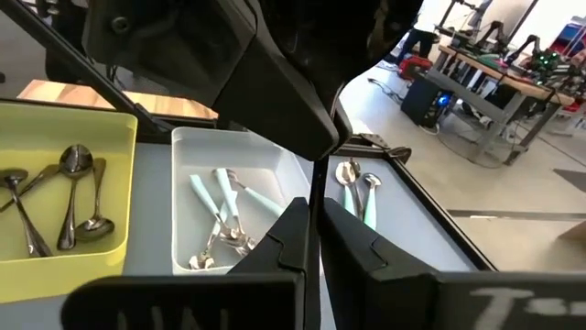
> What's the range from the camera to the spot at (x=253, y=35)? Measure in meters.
Depth: 0.078 m.
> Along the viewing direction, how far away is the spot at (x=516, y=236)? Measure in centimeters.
About 220.4 cm from the camera.
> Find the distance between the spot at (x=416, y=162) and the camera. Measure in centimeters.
Approximately 272.9 cm.
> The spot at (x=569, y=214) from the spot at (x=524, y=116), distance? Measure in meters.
Just about 1.021 m.
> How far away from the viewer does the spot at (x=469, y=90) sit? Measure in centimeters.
About 324.2 cm.
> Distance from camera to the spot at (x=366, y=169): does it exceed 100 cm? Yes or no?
No
